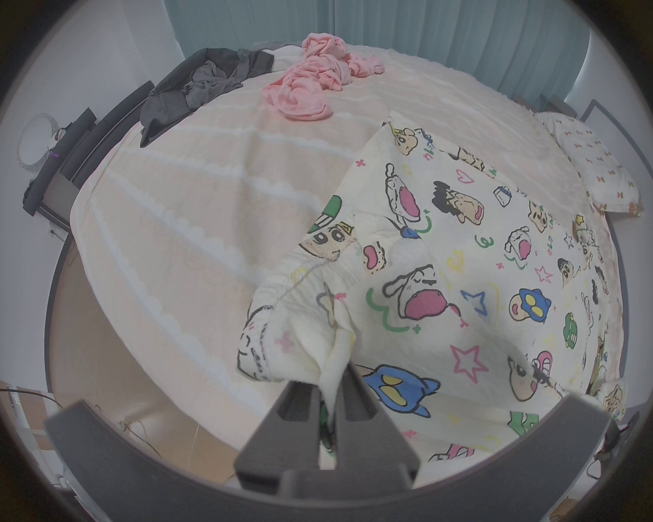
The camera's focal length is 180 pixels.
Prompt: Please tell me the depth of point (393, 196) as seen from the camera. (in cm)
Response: ~12.5cm

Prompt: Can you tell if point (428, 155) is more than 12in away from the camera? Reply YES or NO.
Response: NO

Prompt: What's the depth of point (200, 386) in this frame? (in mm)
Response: ~97mm

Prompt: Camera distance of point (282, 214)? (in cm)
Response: ~14.2cm

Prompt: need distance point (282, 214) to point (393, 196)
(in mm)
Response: ~90mm

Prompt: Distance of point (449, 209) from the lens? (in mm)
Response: ~130mm

